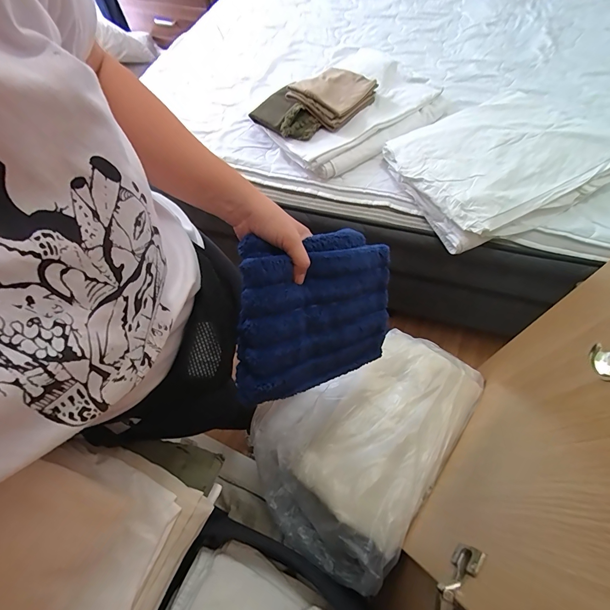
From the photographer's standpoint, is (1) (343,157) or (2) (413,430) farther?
(1) (343,157)

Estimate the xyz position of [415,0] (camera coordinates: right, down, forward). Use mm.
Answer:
(446, -1237, 1362)

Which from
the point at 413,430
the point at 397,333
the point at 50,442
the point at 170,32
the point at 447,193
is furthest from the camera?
the point at 170,32

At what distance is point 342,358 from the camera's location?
45.1 centimetres

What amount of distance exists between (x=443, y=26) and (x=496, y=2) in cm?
31.0

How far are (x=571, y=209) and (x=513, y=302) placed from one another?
0.27m

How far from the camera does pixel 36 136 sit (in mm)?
154

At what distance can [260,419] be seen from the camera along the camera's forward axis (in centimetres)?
59.9

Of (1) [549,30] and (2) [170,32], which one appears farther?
(2) [170,32]

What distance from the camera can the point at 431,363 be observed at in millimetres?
636

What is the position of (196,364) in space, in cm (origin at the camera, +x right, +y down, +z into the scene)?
(-12.8, 7.0, 39.4)

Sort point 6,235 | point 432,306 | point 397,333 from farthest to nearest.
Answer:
point 432,306 → point 397,333 → point 6,235

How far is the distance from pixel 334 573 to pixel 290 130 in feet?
3.19

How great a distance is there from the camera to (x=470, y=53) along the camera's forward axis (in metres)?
1.13

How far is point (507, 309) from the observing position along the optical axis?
94.3 centimetres

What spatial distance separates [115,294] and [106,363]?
4.5cm

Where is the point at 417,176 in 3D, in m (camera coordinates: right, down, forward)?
(0.276, -0.314, 0.820)

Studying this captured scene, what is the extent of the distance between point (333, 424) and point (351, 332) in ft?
0.77

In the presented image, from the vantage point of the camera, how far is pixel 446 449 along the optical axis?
569mm

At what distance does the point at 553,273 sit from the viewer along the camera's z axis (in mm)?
797

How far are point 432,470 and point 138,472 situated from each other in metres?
0.44

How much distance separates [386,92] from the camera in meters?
1.03

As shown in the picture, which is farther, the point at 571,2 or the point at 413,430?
the point at 571,2
